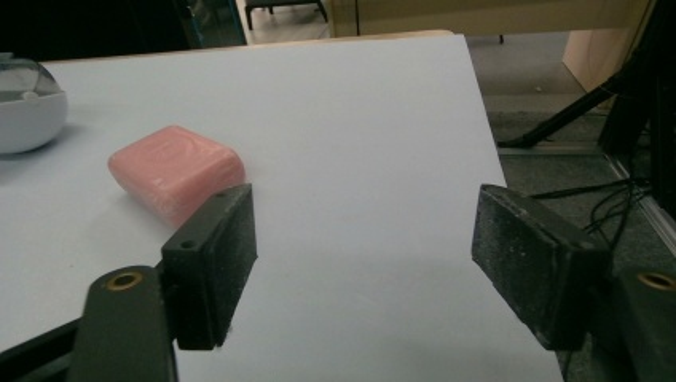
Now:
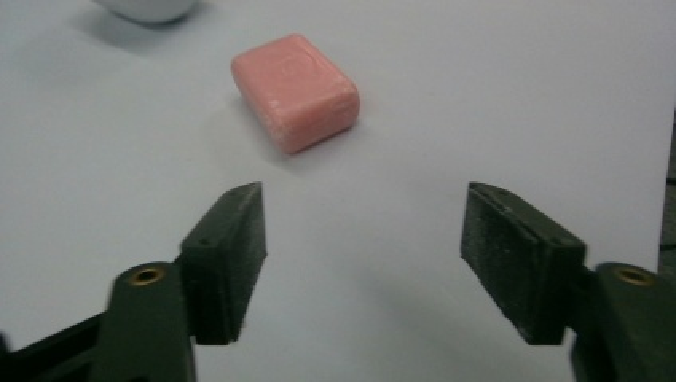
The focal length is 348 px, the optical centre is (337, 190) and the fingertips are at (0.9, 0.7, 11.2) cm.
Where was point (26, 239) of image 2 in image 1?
out of view
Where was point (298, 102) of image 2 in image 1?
[182, 175]
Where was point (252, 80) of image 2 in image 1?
[132, 169]
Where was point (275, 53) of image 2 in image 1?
[151, 142]
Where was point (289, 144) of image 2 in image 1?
[180, 216]
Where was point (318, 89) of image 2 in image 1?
[199, 161]
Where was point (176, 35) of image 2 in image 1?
[45, 159]
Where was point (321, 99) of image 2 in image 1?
[204, 168]
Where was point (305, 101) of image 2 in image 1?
[188, 172]
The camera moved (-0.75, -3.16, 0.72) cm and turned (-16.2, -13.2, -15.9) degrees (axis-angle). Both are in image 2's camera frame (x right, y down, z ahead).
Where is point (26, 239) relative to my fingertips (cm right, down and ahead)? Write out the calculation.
In image 1: out of view, so can't triangulate
Estimated depth ≈ 17.9 cm
Right of the camera ≈ -16.2 cm
Down from the camera ≈ 2.6 cm
Offset = (right, down, depth) − fingertips = (-16.2, 2.6, 17.9) − (0.9, 0.7, 11.2) = (-17.1, 1.9, 6.7) cm
Would the fingertips close on that exact spot? no
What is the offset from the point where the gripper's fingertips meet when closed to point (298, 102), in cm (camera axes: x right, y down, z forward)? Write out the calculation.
In image 1: (182, 175)
Lens distortion: small
Without the rotation = (182, 175) rotated by (16.2, 13.2, 15.9) degrees = (286, 46)
Disparity in y = 46 − 102 = -56 px
Pixels from centre = 46 − 190 = -144 px
Depth = (focal length × move down − pixels from centre × move ahead) ÷ disparity = (348 × (-3.16) − (-144) × 0.72) ÷ (-56) = (-1099.68 − (-103.68)) ÷ (-56) = -996 ÷ (-56) = 17.8 cm
Right of the camera = (x − centre x) × depth ÷ focal length = (298 − 337) × 17.8 ÷ 348 = -2.0 cm
Down from the camera = (y − centre y) × depth ÷ focal length = (102 − 190) × 17.8 ÷ 348 = -4.5 cm
Offset = (right, down, depth) − fingertips = (-2.0, -4.5, 17.8) − (0.9, 0.7, 11.2) = (-2.9, -5.2, 6.6) cm
Would the fingertips close on that exact spot? no
